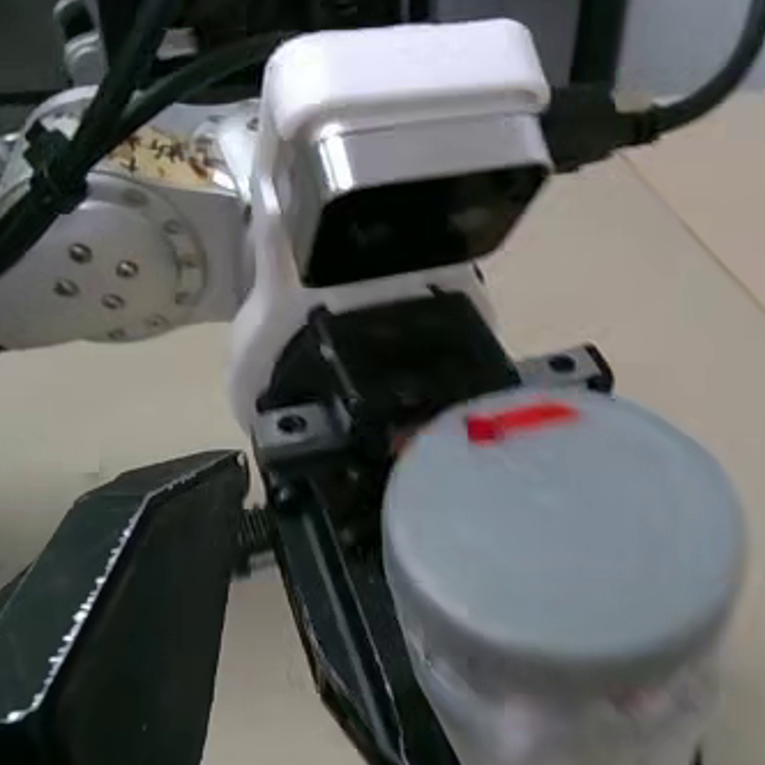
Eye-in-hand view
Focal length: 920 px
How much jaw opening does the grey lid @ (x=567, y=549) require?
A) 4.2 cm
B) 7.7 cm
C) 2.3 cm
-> A
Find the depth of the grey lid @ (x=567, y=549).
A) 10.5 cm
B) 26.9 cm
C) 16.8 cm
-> A
